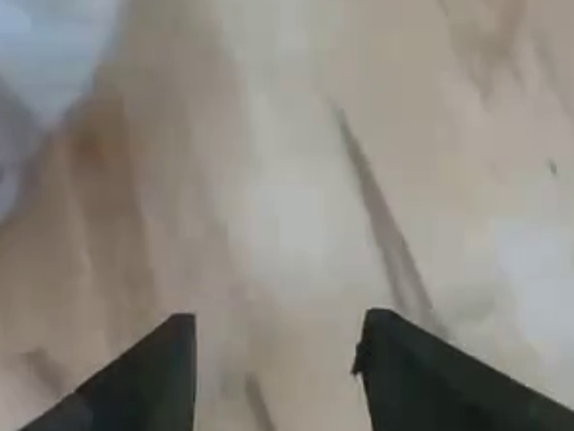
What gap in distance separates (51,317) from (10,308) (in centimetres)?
1.0

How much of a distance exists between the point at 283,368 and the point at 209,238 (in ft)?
0.108

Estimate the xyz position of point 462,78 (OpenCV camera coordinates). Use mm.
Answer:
(39, -31, 147)

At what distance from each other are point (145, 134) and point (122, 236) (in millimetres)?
25

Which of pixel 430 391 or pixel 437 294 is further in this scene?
pixel 437 294

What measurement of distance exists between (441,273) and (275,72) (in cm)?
5.9

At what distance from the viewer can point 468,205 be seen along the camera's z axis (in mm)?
141

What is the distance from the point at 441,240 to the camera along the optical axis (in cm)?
14.0

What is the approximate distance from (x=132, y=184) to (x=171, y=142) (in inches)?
0.53

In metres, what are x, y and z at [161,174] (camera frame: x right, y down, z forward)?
(-0.030, -0.009, 0.145)

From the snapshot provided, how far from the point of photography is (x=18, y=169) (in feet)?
0.472

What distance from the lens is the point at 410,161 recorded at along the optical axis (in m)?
0.144

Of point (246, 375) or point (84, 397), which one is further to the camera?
point (246, 375)

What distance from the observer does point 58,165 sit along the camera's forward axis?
0.147m

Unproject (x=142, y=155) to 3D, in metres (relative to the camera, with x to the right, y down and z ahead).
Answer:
(-0.035, -0.014, 0.147)

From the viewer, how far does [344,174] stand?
0.471ft

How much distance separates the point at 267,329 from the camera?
0.454 feet

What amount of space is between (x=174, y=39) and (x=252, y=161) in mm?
36

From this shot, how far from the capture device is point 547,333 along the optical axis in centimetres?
13.6

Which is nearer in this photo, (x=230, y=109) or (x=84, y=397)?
(x=84, y=397)

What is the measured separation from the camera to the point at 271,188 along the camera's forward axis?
144 mm
